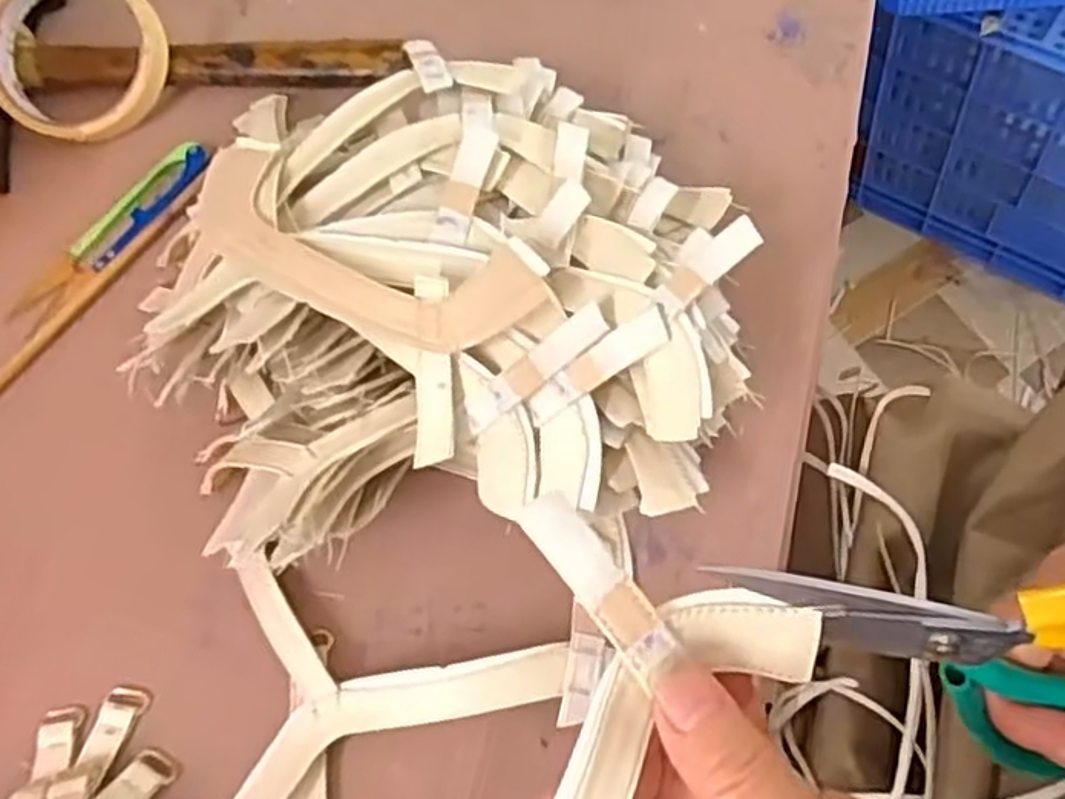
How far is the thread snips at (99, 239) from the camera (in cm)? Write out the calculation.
Edges: (19, 314), (205, 145)
Actual span ≈ 12.5 cm
Span in pixels = sqrt((205 - 19)^2 + (314 - 145)^2) = 251 px
Focal length ≈ 930 px
Distance = focal length * actual span / span in pixels = 930 * 12.5 / 251 = 46.3 cm
